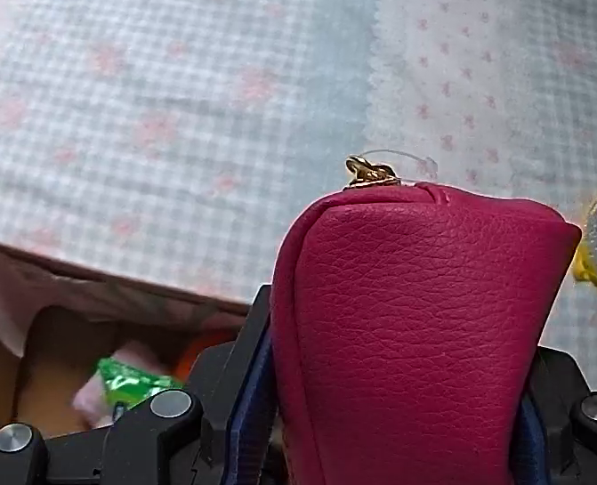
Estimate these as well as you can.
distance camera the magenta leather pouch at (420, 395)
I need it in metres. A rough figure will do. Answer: About 0.09 metres
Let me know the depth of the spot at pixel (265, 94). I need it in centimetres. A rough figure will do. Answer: About 53 centimetres
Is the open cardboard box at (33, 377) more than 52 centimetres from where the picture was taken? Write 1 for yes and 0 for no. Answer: 0
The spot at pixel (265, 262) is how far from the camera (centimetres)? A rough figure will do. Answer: About 47 centimetres
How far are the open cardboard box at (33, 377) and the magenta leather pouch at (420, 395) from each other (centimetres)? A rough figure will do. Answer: About 42 centimetres
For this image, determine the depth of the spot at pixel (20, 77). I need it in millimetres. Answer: About 535 millimetres
